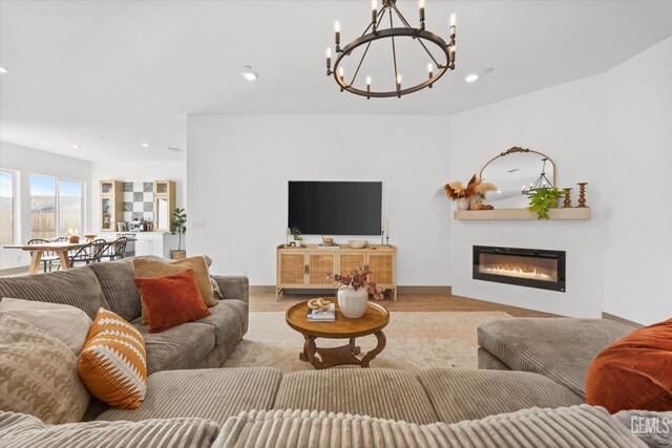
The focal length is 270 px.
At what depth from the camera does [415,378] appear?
4.11 feet

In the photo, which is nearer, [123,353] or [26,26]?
[123,353]

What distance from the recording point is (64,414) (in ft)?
2.92

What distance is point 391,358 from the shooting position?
7.21ft

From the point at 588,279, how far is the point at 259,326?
12.6 ft

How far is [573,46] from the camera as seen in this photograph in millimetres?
2543

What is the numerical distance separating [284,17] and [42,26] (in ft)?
6.57

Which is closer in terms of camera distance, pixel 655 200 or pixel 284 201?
pixel 655 200

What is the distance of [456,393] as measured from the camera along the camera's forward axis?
111 centimetres

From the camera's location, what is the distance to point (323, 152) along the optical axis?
414 cm

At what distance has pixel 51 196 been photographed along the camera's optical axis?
6.31m

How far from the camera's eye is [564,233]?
330 cm

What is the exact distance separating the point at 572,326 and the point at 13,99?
642 centimetres

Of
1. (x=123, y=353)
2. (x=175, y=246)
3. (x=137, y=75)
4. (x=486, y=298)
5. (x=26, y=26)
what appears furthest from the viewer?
(x=175, y=246)

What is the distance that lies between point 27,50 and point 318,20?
2.78 metres

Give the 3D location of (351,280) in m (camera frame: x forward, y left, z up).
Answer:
(1.94, -0.11, -0.41)

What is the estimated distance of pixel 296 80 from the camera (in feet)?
10.2

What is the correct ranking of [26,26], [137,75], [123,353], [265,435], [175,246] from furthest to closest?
1. [175,246]
2. [137,75]
3. [26,26]
4. [123,353]
5. [265,435]

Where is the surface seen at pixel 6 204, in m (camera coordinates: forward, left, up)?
(5.48, 6.71, 0.41)

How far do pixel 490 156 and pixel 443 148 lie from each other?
2.17ft

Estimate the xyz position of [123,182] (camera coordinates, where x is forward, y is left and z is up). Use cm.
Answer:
(705, 558, 110)

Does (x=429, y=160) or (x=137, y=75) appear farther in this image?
(x=429, y=160)

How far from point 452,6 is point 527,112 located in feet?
7.14
